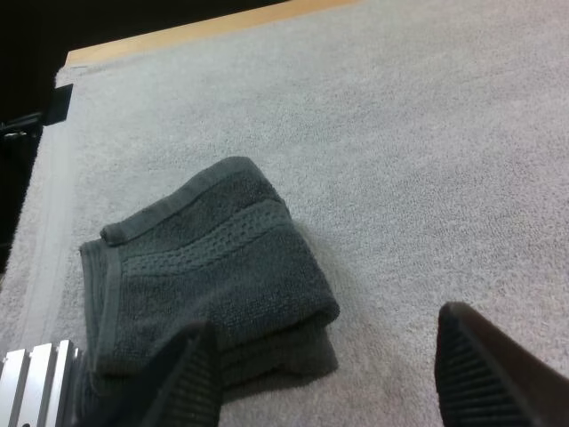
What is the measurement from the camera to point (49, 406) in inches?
13.65

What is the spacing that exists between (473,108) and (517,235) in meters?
0.15

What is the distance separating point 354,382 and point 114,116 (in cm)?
44.0

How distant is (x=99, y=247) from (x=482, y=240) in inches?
10.79

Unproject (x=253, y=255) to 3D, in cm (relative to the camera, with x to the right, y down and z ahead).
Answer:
(-2.7, 2.1, 35.0)

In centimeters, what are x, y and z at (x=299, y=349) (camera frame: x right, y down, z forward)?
(0.2, 7.4, 31.8)

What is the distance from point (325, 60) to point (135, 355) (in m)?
0.45

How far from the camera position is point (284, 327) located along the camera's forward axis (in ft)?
1.02

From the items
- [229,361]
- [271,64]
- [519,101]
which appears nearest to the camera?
[229,361]

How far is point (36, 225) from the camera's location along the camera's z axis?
0.51m

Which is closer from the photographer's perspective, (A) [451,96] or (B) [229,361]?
(B) [229,361]

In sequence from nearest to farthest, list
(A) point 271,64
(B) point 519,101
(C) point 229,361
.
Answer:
(C) point 229,361, (B) point 519,101, (A) point 271,64

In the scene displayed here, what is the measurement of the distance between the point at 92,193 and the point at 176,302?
0.778 ft

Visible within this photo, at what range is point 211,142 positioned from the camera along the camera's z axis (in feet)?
1.84

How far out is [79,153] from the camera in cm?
58.6

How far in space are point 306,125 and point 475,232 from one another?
0.785 ft

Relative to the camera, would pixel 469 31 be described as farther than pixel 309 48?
No

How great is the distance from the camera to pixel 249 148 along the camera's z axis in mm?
544

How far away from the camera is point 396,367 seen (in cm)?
34.5

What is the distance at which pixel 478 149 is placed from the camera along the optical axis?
428 mm

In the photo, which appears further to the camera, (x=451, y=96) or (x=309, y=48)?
(x=309, y=48)

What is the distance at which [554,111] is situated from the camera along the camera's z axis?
1.351ft

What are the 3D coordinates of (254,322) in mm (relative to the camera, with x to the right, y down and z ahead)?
(-23, 56, 304)
